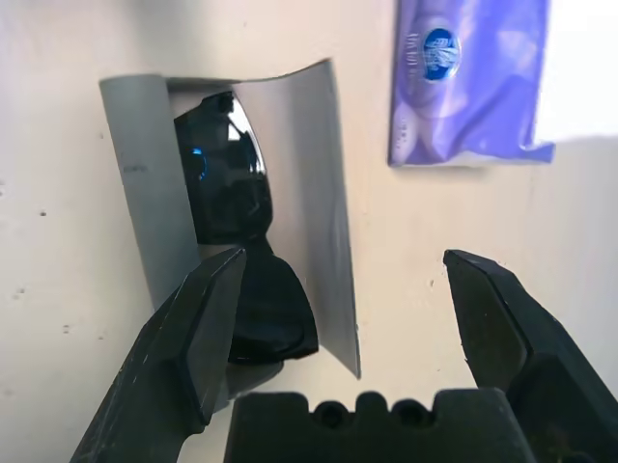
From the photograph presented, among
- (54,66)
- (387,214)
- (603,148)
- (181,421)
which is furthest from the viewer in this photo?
(603,148)

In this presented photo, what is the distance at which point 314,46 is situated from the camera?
0.197m

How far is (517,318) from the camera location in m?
0.081

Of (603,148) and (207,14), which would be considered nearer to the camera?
(207,14)

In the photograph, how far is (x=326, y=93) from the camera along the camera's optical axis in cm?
16.0

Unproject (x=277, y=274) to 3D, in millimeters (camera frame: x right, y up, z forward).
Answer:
(-15, -21, 182)

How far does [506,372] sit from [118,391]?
0.079 meters

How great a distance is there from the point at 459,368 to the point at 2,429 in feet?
1.071

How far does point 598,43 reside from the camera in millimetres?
198

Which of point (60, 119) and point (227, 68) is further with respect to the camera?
point (227, 68)

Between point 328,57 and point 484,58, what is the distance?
0.081m

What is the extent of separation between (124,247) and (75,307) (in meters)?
0.031

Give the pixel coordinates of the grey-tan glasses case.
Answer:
[135, 183]

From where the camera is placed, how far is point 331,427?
0.058 meters

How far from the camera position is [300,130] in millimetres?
180

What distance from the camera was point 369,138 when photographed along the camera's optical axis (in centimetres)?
23.0

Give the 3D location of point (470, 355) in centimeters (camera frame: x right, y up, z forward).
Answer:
(4.3, -3.4, 10.1)

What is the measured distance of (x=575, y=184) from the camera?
0.411 m
